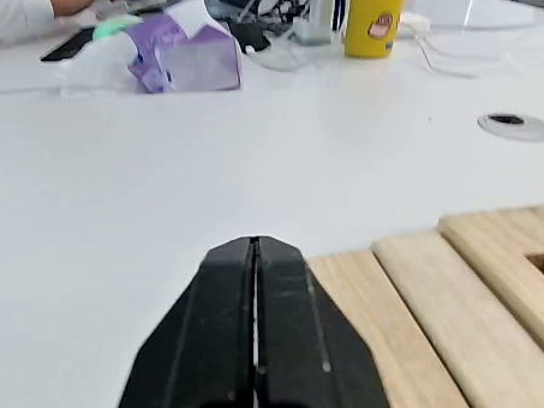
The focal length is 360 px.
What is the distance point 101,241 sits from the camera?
0.768ft

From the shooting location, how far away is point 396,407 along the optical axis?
0.109 meters

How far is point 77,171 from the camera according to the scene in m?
0.307

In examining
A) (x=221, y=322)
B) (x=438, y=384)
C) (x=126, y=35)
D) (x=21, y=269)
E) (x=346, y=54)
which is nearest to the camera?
(x=221, y=322)

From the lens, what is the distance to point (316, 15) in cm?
60.6

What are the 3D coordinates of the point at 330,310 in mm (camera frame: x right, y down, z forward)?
(11, 19, 66)

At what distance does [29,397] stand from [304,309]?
15.7cm

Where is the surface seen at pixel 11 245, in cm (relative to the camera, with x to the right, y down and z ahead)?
(-17.2, 2.7, 23.0)

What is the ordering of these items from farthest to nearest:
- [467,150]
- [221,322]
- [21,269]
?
[467,150] > [21,269] > [221,322]

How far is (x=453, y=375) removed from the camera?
119 mm

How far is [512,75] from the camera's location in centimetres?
49.6

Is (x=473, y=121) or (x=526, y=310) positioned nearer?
(x=526, y=310)

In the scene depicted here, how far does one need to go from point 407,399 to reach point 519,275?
72mm

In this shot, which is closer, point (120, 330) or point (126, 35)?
point (120, 330)

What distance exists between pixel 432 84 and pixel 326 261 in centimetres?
39.8

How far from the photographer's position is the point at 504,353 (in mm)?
122

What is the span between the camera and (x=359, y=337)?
0.204 feet

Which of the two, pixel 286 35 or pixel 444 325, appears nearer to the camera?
pixel 444 325

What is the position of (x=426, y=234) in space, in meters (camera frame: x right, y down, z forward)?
(0.070, 0.014, 0.170)

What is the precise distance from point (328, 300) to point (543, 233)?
0.477ft

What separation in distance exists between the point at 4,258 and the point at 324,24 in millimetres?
558

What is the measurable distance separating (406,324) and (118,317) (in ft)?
0.463

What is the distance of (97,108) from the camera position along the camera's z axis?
42.0cm
